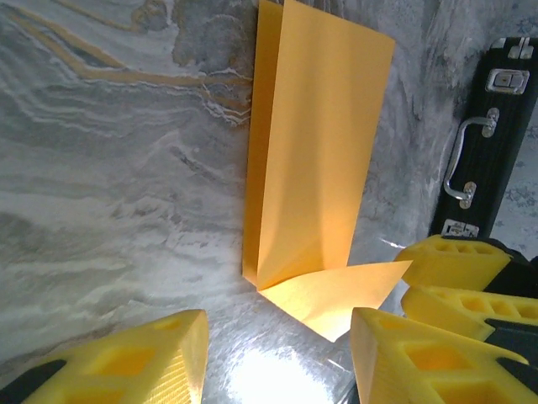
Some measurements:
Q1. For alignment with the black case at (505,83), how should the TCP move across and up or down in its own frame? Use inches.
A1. 10.8 right / 1.2 up

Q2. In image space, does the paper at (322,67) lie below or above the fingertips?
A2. above

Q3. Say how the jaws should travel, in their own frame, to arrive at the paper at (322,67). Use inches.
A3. 0.6 right / 2.5 up / 2.4 forward

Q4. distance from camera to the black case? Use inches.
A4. 15.5

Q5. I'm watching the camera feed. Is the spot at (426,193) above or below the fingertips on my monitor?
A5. above

